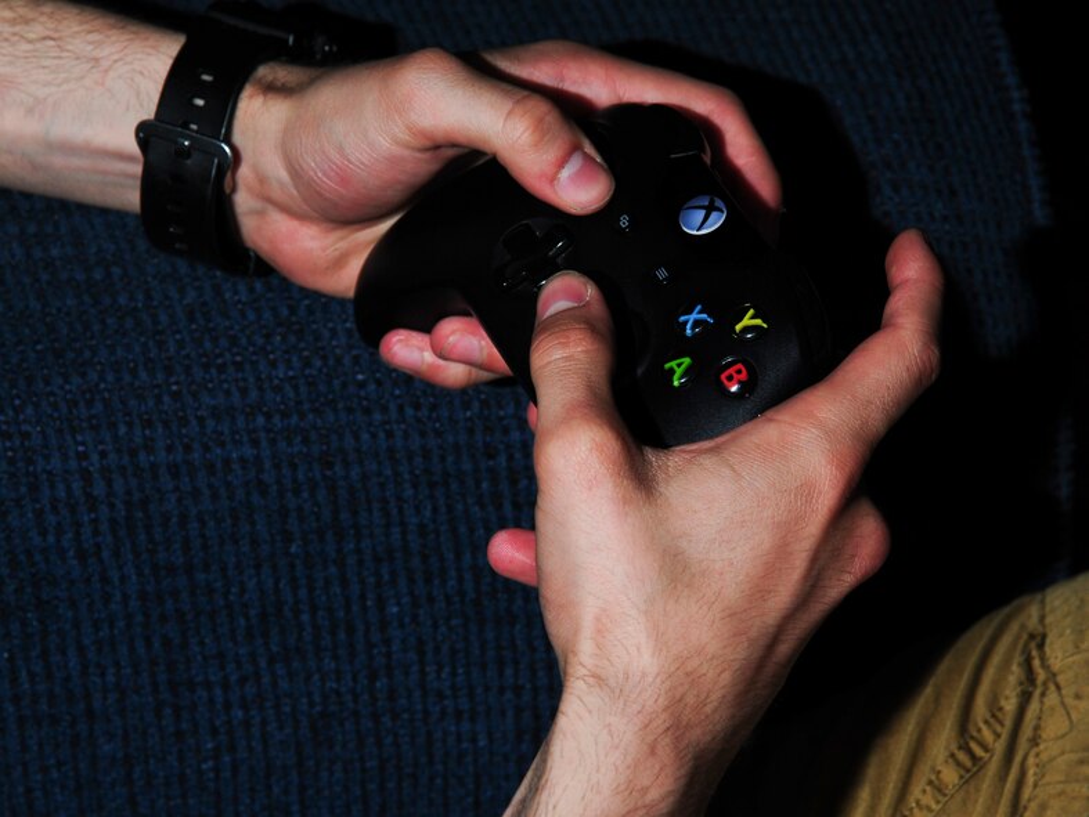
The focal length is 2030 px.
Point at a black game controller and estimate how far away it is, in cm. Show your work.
Pixel: (641, 261)
Endpoints: (392, 228), (828, 328)
Size in the image = √((828 − 392)² + (328 − 228)²) = 447 px
True size ≈ 13.2 cm
Depth = focal length × true size / size in the image = 2030 × 13.2 / 447 = 59.9 cm
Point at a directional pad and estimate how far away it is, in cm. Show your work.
Pixel: (532, 253)
Endpoints: (496, 277), (570, 231)
Size in the image = √((570 − 496)² + (277 − 231)²) = 87 px
True size ≈ 2.6 cm
Depth = focal length × true size / size in the image = 2030 × 2.6 / 87 = 60.7 cm
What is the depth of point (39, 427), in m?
0.686
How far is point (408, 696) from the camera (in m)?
0.709
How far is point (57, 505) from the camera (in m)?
0.685
